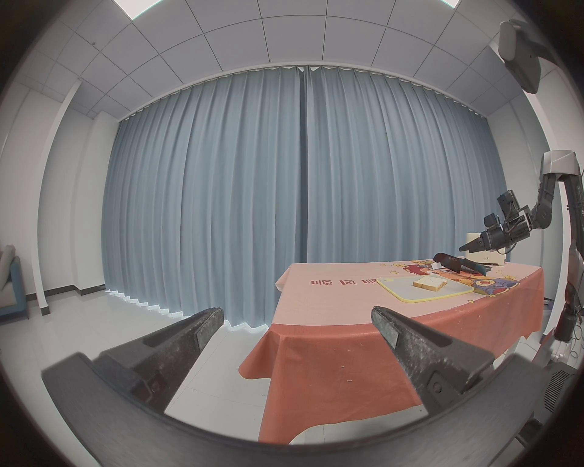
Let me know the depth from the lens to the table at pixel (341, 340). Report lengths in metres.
~0.206 metres.

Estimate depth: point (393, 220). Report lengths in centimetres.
~125.0 centimetres.

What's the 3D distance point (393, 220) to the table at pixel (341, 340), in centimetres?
~135.5 centimetres.

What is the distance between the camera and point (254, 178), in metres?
~1.309 metres.

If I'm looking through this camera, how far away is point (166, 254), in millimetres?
~1380 millimetres.

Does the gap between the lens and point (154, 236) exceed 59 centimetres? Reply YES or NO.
YES.

